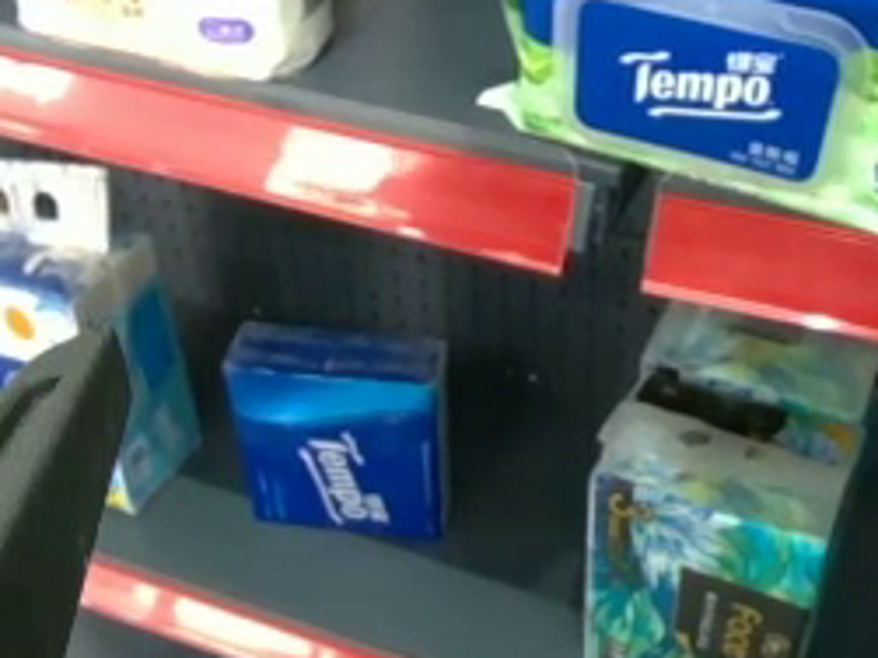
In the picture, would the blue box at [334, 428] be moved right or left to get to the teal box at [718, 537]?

right

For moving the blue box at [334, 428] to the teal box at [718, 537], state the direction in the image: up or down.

down

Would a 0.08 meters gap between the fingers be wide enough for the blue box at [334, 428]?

Nope.

